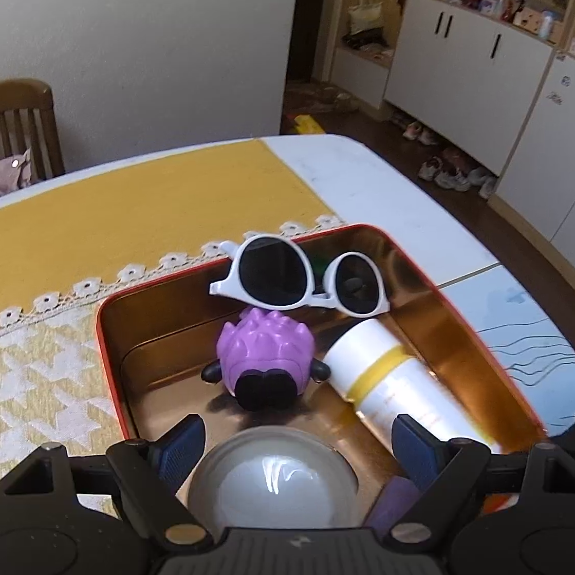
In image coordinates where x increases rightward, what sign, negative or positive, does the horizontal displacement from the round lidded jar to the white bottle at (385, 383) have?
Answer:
positive
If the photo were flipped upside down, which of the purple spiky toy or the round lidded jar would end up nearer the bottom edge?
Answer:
the purple spiky toy
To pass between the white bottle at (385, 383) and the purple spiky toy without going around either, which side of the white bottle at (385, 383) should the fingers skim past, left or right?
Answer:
left
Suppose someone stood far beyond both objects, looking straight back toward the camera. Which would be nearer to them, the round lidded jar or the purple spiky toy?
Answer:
the purple spiky toy
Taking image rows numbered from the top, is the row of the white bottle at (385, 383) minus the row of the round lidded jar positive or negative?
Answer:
negative
